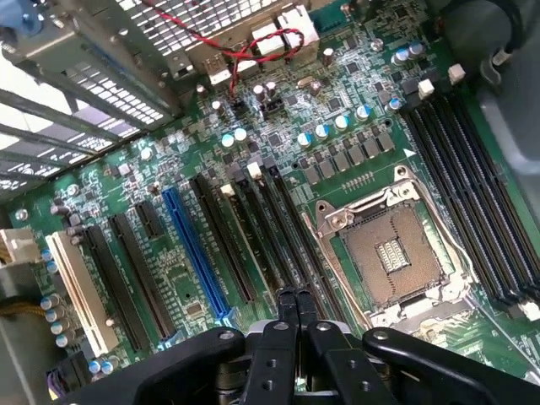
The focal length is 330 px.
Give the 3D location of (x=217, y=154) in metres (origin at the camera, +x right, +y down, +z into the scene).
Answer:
(-0.035, -0.035, 0.223)

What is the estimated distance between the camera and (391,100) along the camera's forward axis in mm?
208

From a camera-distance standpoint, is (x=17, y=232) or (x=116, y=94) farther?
(x=17, y=232)

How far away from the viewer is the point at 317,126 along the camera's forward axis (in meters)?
0.21

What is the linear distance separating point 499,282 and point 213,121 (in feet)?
0.70

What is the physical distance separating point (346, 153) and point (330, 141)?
0.01 metres

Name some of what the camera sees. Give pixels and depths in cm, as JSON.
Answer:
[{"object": "motherboard", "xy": [337, 126], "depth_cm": 21.0}, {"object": "open silver processor socket", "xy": [390, 254], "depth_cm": 21.4}]

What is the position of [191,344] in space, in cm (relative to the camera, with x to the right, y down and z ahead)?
(-2.3, 4.0, 9.6)

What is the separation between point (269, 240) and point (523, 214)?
163 millimetres

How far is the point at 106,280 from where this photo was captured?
0.717 ft

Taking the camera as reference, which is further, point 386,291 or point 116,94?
point 386,291

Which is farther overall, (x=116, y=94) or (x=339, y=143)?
(x=339, y=143)

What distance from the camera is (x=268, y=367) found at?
8.4cm

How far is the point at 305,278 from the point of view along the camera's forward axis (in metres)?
0.21

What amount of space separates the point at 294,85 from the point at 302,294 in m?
0.14

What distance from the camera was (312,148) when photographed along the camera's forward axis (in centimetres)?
21.9

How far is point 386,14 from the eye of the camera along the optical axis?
21.7 cm

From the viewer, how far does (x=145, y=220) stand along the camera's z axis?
0.708 ft
